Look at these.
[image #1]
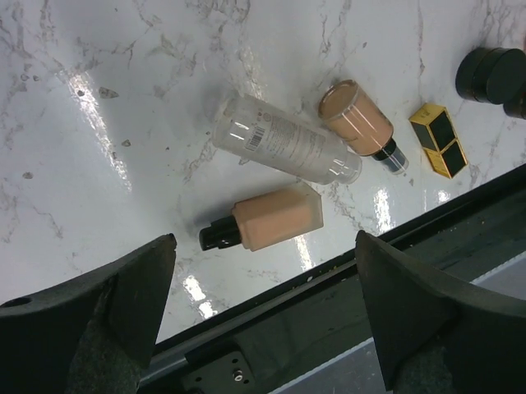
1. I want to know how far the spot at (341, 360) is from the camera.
410 mm
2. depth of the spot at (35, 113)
195 mm
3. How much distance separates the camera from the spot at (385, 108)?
280 mm
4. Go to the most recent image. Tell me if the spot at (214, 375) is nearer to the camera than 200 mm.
no
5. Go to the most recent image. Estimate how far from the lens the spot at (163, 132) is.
225 mm
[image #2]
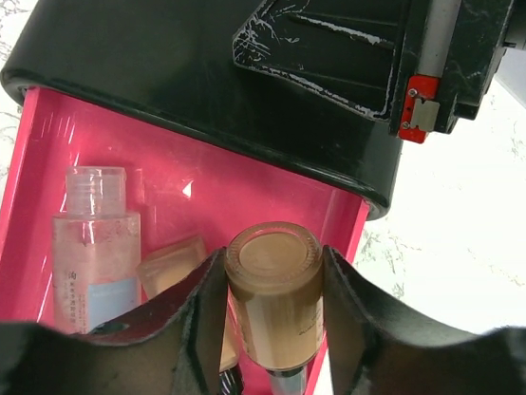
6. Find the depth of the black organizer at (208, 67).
171 mm
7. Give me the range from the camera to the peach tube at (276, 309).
132 mm
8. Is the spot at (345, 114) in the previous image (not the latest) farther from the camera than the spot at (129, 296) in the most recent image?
yes
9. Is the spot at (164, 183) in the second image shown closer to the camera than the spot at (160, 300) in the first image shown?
no
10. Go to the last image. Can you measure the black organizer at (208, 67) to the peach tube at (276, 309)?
110 mm
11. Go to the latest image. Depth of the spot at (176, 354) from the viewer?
74 mm
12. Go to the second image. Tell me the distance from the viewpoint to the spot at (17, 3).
349 mm
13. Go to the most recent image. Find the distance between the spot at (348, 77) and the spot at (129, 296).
141 mm
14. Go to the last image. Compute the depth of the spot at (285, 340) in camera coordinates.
141 mm
